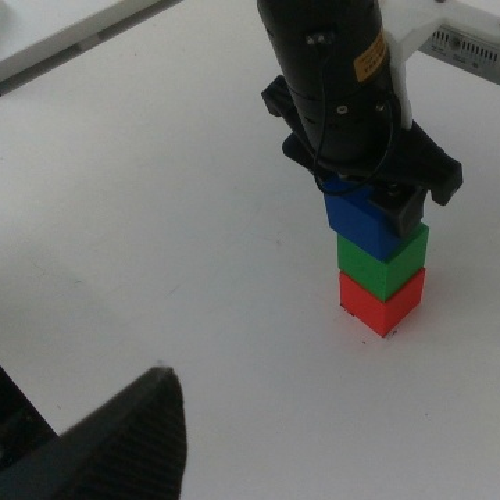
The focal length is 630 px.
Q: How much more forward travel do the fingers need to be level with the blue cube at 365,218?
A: 11.2 inches
